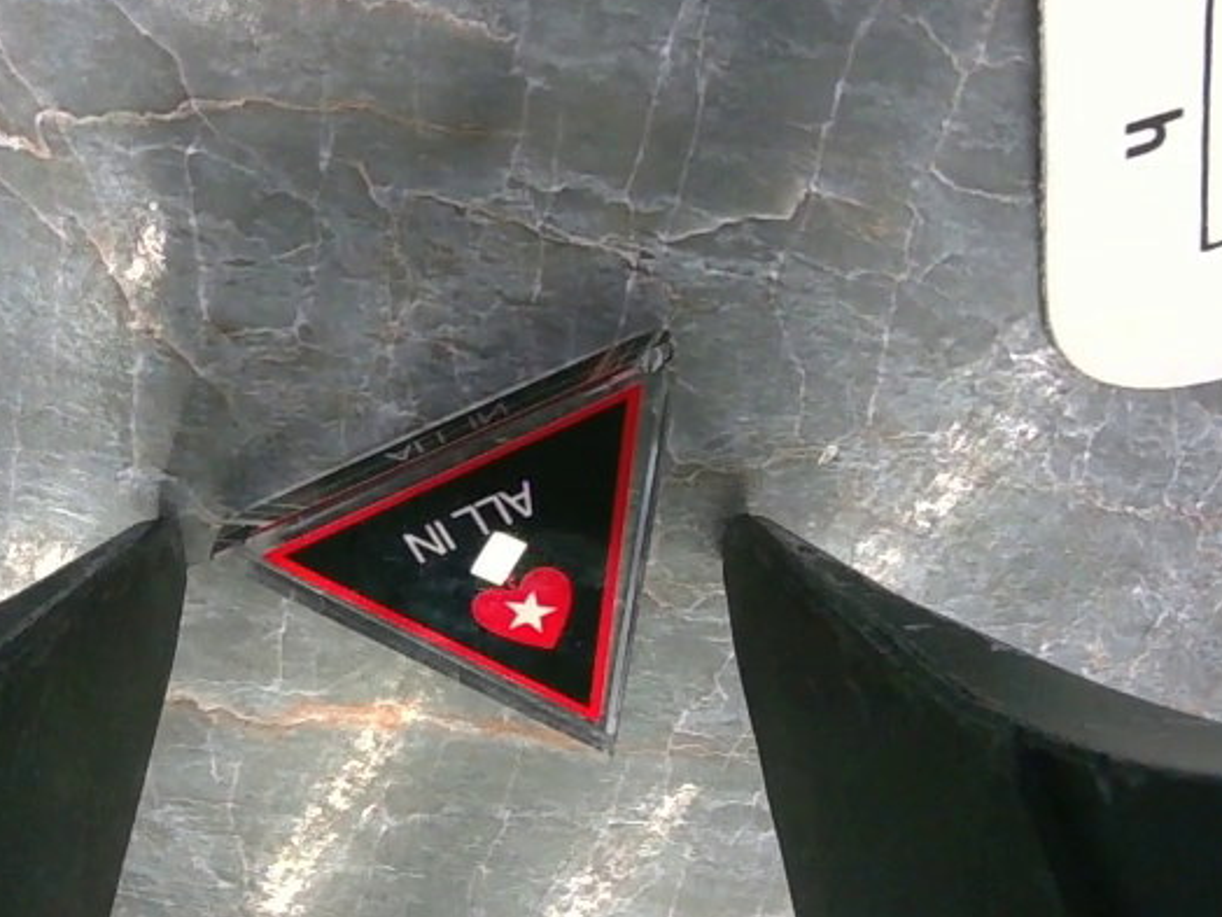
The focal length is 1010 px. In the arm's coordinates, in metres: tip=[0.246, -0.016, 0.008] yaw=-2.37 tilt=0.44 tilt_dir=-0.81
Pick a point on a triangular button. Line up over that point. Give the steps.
Triangular button: pixel (467, 547)
Where the gripper would land: (452, 542)
Gap right in the picture ≈ 0.001 m
Gap up in the picture ≈ 0.003 m
Picture right, in the arm's axes = (cos(yaw), sin(yaw)) = (cos(-2.37), sin(-2.37)) = (-0.717, -0.697)
Picture up, in the arm's axes = (-sin(yaw), cos(yaw)) = (0.697, -0.717)
Move = gap right × picture right + gap up × picture up = 0.001 × (-0.717, -0.697) + 0.003 × (0.697, -0.717) = (0.001, -0.003) m
New position = tip + move = (0.246, -0.016) + (0.001, -0.003) = (0.247, -0.019) m
Length of the move = √(0.001² + (-0.003)²) = 0.003 m
Lined up to begin with (within 0.02 m)? 0.003 < 0.02, so yes
